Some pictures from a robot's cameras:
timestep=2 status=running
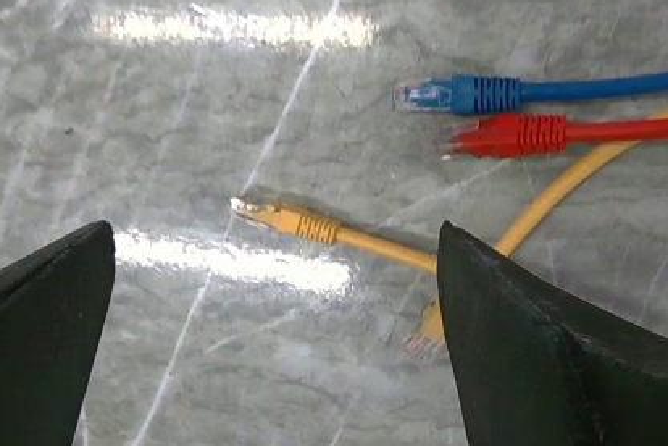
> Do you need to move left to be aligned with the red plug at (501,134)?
no
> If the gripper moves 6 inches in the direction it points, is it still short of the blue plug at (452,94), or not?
no
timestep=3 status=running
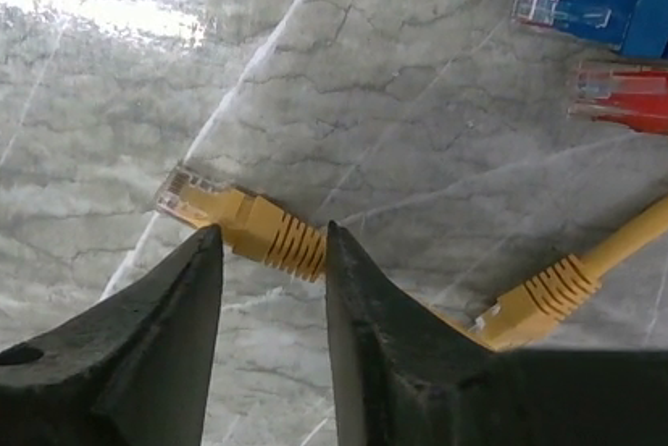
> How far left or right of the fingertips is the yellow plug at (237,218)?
left by 0.3 inches
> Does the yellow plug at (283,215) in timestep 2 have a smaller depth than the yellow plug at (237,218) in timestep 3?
no
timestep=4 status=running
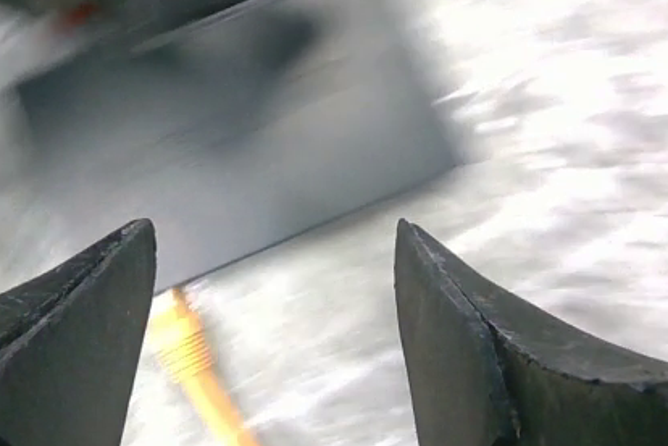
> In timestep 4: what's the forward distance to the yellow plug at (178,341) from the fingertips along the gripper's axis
1.1 inches
